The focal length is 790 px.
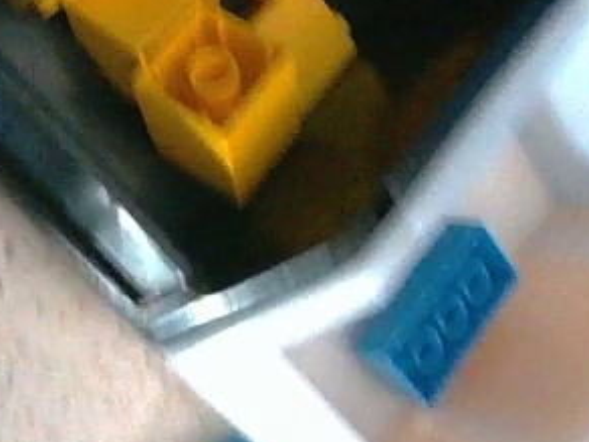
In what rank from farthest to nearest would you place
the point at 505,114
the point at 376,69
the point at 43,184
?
the point at 376,69
the point at 505,114
the point at 43,184

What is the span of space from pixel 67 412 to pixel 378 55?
148mm

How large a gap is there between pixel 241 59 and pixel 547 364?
16.0 cm

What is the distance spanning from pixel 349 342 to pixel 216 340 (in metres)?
0.091

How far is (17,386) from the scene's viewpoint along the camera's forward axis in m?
0.225

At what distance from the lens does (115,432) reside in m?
0.244

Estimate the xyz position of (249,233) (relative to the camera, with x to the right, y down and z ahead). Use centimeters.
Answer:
(-1.3, 0.4, 22.3)

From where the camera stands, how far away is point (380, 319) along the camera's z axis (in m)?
0.283

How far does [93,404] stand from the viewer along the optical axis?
0.239m

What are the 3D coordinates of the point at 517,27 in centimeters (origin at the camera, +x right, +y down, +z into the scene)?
(5.9, -5.1, 22.0)

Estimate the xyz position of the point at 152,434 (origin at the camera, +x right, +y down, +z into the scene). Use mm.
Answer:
(-47, 70, 251)

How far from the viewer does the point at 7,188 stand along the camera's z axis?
193 millimetres

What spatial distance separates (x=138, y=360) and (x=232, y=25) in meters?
0.107

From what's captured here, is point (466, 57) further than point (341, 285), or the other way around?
point (466, 57)

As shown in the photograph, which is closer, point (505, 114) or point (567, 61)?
point (505, 114)

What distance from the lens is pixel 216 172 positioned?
0.738ft

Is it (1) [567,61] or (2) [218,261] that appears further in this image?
(1) [567,61]

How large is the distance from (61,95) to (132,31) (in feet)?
0.110

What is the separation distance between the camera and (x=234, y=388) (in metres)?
0.224

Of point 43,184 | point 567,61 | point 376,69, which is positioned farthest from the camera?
point 567,61

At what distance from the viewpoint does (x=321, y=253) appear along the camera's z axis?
0.194 metres

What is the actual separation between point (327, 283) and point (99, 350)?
0.278 ft

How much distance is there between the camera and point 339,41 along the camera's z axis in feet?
0.846
